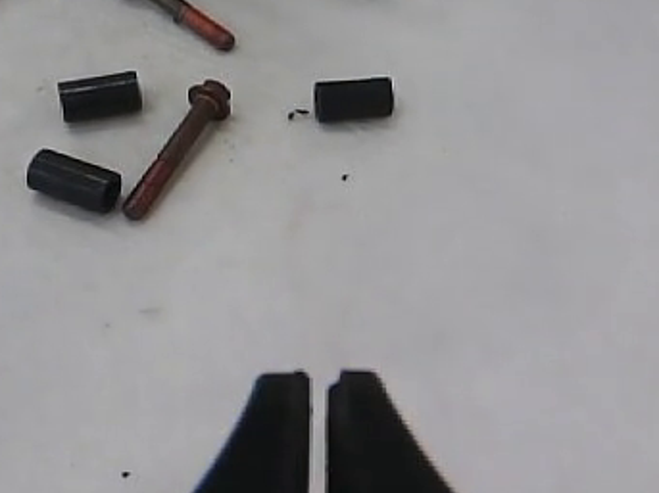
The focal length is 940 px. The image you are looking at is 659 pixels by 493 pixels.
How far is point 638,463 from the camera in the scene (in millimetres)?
344

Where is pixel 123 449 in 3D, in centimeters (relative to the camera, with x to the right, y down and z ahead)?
(-7.1, 7.0, 33.1)

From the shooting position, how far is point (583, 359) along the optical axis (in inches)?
14.40

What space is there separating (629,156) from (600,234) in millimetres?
50

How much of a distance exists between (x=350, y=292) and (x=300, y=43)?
0.146m

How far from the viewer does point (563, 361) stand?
365 mm

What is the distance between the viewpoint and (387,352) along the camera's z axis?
1.183ft

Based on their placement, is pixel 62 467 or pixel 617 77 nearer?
pixel 62 467

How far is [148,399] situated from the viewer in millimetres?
342

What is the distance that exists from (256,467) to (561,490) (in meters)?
0.271

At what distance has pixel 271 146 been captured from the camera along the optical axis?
0.415 metres

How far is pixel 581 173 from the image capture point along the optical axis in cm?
42.1

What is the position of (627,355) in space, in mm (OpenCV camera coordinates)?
(115, 42, 368)

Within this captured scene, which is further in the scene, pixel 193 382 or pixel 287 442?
pixel 193 382

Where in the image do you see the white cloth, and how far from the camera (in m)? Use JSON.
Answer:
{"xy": [656, 273], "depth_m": 0.392}

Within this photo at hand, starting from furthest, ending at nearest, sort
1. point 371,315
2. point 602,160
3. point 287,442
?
point 602,160 > point 371,315 > point 287,442

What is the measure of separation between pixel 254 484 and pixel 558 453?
27.8 centimetres

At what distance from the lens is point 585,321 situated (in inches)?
14.80
